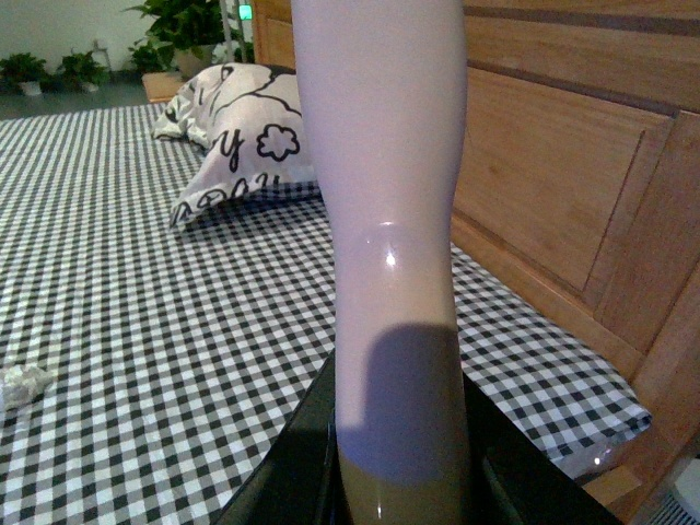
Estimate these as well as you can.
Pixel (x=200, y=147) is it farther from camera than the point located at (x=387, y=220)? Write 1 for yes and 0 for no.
1
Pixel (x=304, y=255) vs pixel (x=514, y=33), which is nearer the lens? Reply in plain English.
Pixel (x=514, y=33) is closer.
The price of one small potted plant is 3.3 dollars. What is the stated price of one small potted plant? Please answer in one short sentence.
The stated price is 3.3 dollars.
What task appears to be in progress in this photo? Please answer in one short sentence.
A black gripper appears to be holding up a smooth, pale, elongated object beside a bed.
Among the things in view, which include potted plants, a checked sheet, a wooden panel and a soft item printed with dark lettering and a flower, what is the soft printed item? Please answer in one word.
Pillow
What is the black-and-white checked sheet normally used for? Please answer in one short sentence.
It is normally used to cover a mattress.
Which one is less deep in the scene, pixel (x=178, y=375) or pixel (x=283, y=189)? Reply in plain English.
Pixel (x=178, y=375) is closer.
